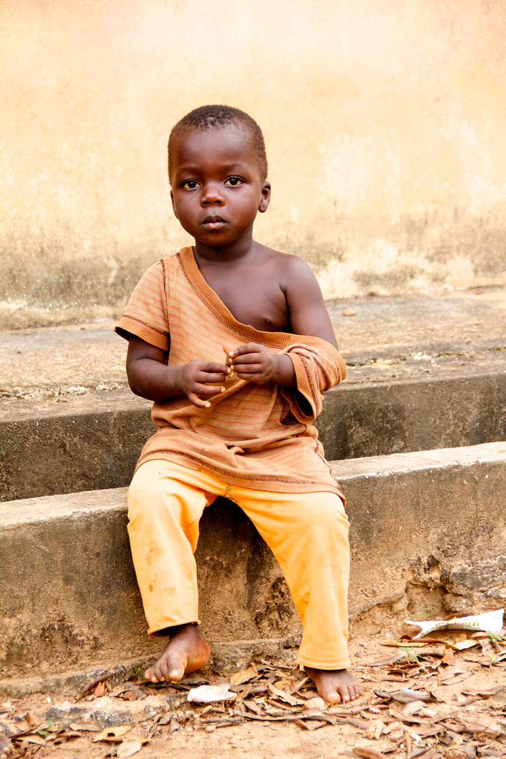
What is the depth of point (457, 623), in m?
2.607
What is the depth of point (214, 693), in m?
2.172
